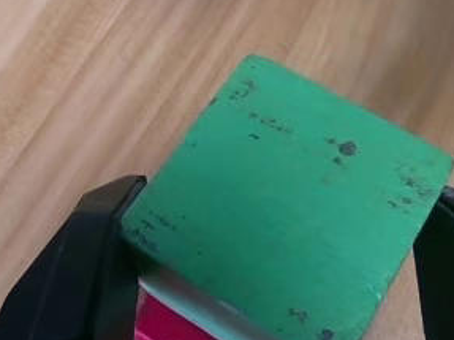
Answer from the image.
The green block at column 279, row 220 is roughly 4 cm across.
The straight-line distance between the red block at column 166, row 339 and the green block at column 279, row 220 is 5 cm.
